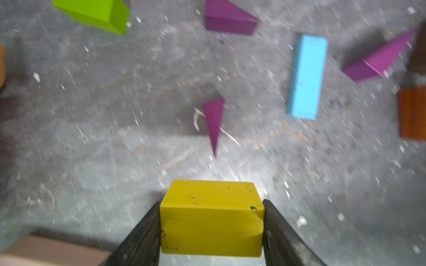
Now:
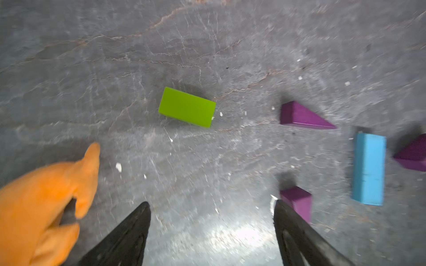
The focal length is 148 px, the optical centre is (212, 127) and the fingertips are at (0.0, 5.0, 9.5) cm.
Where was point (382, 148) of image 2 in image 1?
[323, 53]
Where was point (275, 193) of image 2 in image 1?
[199, 107]
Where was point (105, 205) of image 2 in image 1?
[27, 114]
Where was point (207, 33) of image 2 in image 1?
out of view
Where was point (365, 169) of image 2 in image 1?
[299, 77]
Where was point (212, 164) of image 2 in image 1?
[130, 75]
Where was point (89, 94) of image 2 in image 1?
out of view
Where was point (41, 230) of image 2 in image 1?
out of view
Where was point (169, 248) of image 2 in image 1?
[91, 157]
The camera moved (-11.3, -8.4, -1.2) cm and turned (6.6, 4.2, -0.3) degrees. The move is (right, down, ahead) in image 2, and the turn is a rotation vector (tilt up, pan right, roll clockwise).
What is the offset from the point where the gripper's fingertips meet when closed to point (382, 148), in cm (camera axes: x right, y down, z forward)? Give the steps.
In image 1: (323, 53)
Lens distortion: small
With the camera's turn undone = (323, 53) rotated by (-6.6, -4.2, 0.3) degrees = (303, 77)
Shift in x = 303 - 382 = -79 px
Pixels from centre = 303 - 212 = 91 px
Depth = (focal length × move right - pixels from centre × move ahead) / shift = (148 × (-11.3) - 91 × (-1.2)) / (-79) = (-1672.4 - (-109.2)) / (-79) = -1563.2 / (-79) = 19.8 cm
Right of the camera = (x - centre x) × depth / focal length = (382 - 212) × 19.8 / 148 = 22.7 cm
Down from the camera = (y - centre y) × depth / focal length = (148 - 127) × 19.8 / 148 = 2.8 cm
Offset = (right, down, depth) - fingertips = (22.7, 2.8, 19.8) - (0.0, 5.0, 9.5) = (22.7, -2.2, 10.3) cm
Is that point where the fingertips would close? no
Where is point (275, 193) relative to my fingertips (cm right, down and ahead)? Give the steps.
In image 1: (199, 107)
Lens distortion: small
With the camera's turn undone = (199, 107) rotated by (-6.6, -4.2, 0.3) degrees = (188, 124)
Shift in x = 188 - 275 = -87 px
Pixels from centre = 188 - 212 = -24 px
Depth = (focal length × move right - pixels from centre × move ahead) / shift = (148 × (-11.3) - (-24) × (-1.2)) / (-87) = (-1672.4 - 28.8) / (-87) = -1701.2 / (-87) = 19.6 cm
Right of the camera ≈ 8.3 cm
Down from the camera ≈ 8.2 cm
Offset = (right, down, depth) - fingertips = (8.3, 8.2, 19.6) - (0.0, 5.0, 9.5) = (8.3, 3.2, 10.1) cm
Is that point where the fingertips would close? no
